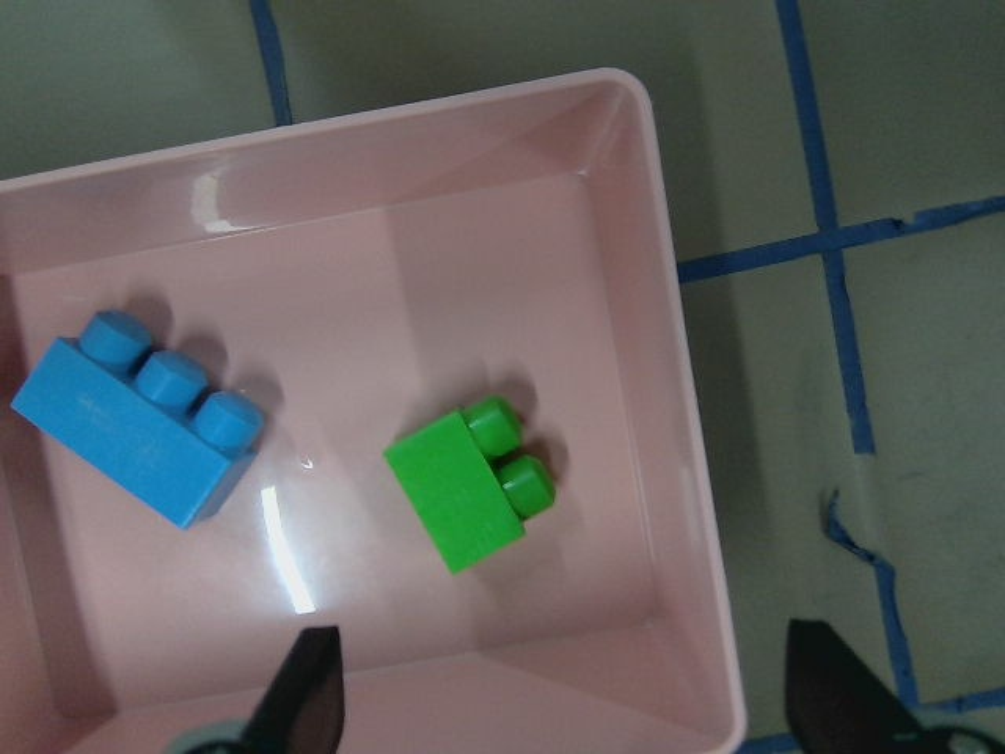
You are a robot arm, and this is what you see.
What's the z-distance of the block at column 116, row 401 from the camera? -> 12.3 inches
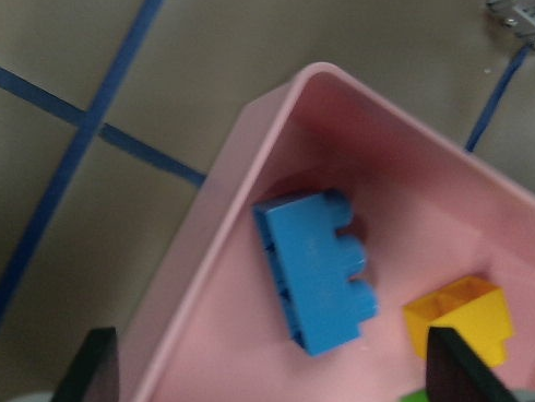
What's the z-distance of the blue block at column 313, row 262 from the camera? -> 12.1 inches
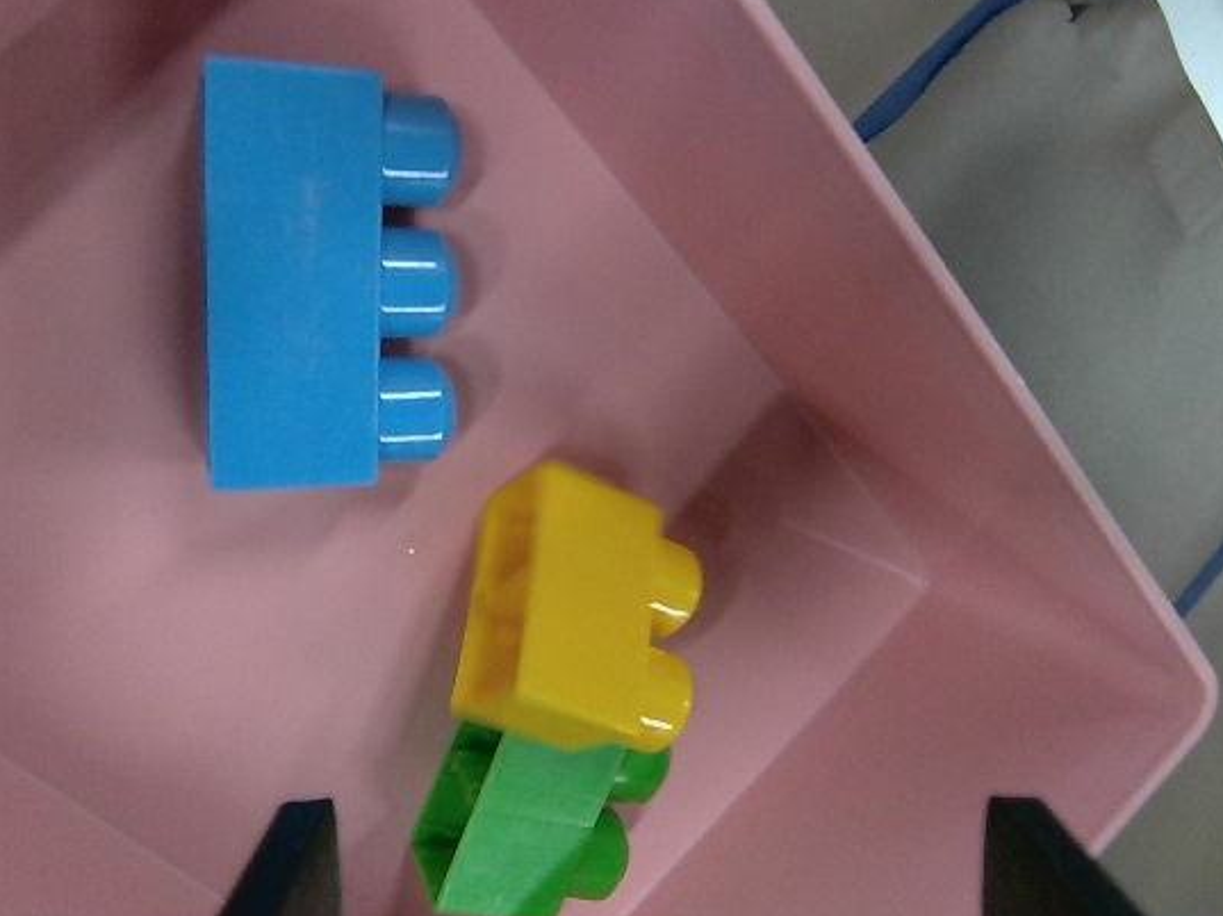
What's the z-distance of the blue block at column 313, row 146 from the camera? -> 9.0 inches
